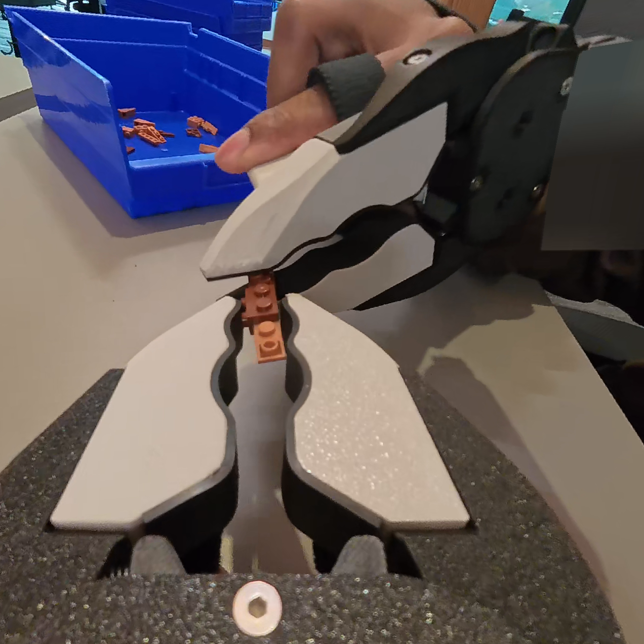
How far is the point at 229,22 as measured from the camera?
0.794m

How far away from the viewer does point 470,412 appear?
254mm

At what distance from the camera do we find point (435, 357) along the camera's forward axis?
0.284 m

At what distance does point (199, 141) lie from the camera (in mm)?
481

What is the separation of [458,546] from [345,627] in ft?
0.074

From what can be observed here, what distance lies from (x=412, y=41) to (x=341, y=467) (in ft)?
0.527

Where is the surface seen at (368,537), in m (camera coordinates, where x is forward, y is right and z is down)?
(0.061, 0.006, 0.032)

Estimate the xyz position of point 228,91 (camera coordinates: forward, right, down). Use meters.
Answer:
(0.482, -0.118, -0.276)

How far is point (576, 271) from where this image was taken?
40.5cm

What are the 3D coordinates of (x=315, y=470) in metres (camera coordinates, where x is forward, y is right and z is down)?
(0.071, -0.002, 0.026)

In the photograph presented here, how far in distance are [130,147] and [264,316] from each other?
40.8 centimetres

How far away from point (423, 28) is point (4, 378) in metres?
0.242

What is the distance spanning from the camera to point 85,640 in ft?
0.139

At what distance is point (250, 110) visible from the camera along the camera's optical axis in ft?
1.503

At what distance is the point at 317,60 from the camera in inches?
6.69

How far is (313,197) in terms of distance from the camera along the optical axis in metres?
0.128
